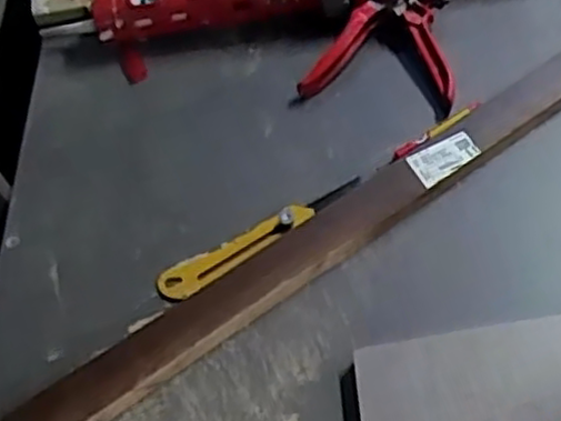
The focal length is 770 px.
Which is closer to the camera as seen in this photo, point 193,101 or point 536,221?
point 536,221

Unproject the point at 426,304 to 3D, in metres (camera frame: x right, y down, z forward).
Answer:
(0.114, 0.074, 0.602)

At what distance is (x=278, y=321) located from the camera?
61.6 centimetres

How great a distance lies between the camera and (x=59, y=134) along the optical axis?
78.0cm

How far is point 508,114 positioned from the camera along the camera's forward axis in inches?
25.97

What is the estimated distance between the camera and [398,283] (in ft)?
2.037

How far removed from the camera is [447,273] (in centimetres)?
62.0

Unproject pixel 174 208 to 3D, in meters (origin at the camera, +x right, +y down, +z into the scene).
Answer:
(-0.090, -0.003, 0.697)

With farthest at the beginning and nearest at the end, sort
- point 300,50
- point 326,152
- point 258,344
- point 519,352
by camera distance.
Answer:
point 300,50 → point 326,152 → point 258,344 → point 519,352

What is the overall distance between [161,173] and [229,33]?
177 millimetres

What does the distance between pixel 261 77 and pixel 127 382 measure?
1.050 feet

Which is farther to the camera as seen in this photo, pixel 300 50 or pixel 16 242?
pixel 300 50

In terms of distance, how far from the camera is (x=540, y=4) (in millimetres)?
775

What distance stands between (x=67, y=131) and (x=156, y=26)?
0.448ft

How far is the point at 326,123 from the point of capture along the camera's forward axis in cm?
72.0

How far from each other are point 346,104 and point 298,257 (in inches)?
6.94

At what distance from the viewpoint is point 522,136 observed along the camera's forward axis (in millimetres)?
671

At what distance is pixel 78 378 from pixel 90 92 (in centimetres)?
32.3

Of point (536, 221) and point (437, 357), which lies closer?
point (437, 357)

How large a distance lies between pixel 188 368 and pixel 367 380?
14.0cm

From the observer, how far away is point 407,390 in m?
0.544

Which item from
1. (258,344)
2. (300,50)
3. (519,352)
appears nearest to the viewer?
(519,352)

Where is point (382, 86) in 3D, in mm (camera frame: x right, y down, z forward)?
(99, -120, 736)
